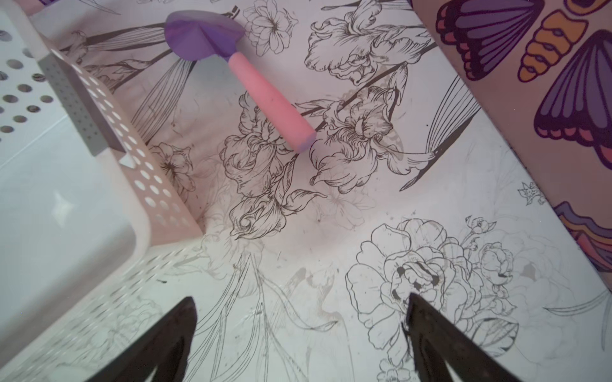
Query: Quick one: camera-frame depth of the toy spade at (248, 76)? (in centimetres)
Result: 19.0
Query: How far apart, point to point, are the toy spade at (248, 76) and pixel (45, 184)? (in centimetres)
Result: 22.5
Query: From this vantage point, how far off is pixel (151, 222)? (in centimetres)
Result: 12.6
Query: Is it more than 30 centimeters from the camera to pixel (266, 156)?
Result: No
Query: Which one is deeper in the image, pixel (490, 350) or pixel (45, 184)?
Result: pixel (45, 184)
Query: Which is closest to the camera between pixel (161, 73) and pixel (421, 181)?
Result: pixel (421, 181)
